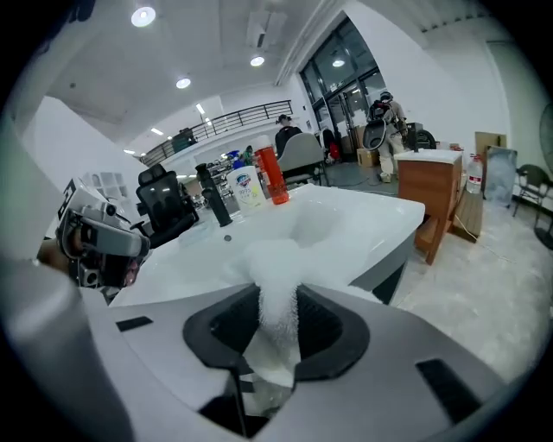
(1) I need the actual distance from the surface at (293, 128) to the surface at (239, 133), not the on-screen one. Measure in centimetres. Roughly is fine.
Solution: about 542 centimetres
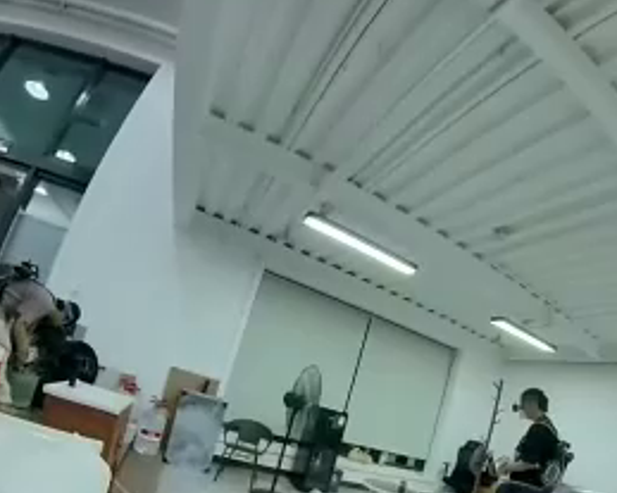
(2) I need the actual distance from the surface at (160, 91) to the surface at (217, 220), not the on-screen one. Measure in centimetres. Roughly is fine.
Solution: about 214 centimetres
